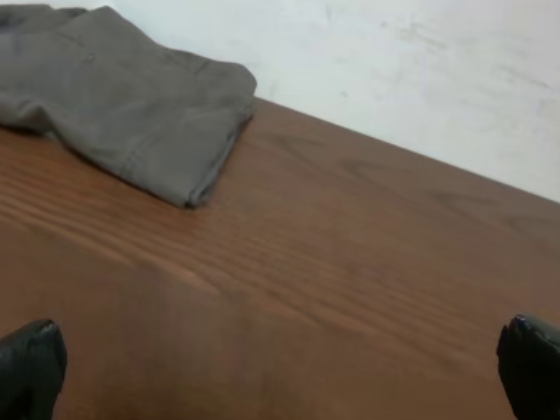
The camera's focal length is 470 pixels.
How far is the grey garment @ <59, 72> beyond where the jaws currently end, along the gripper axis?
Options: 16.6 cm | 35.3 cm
35.3 cm
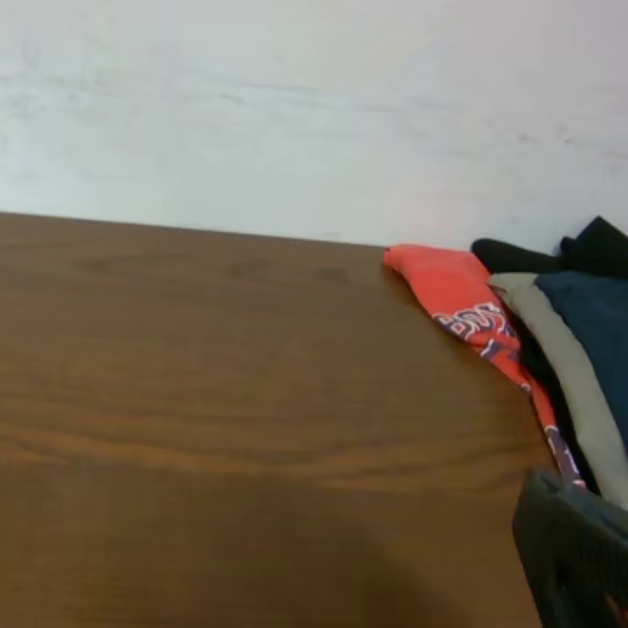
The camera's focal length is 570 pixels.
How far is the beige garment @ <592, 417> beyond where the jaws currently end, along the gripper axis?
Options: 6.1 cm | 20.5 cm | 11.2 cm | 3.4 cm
20.5 cm
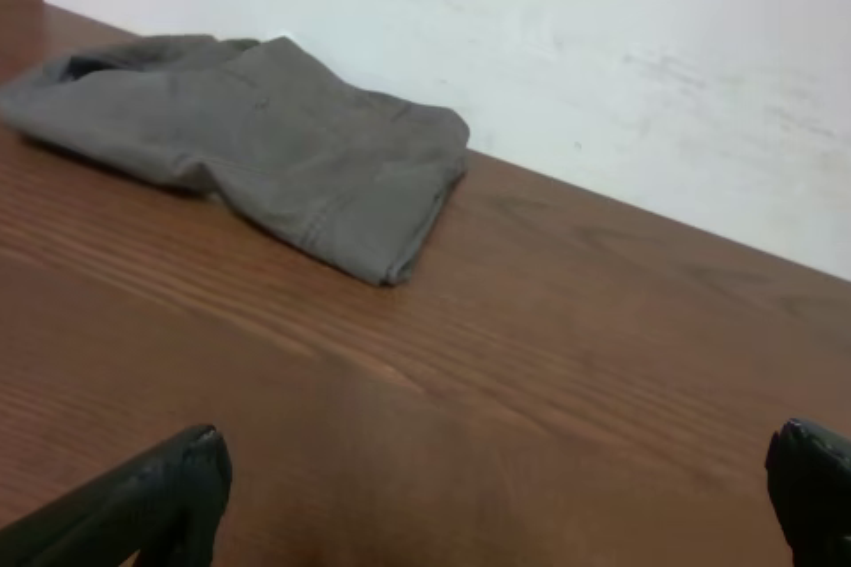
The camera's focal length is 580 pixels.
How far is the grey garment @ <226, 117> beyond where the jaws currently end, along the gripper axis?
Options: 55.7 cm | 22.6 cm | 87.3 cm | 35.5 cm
35.5 cm
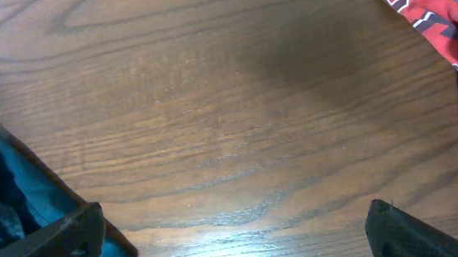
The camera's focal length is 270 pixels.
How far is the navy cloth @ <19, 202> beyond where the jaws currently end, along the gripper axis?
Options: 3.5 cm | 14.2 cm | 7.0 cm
14.2 cm
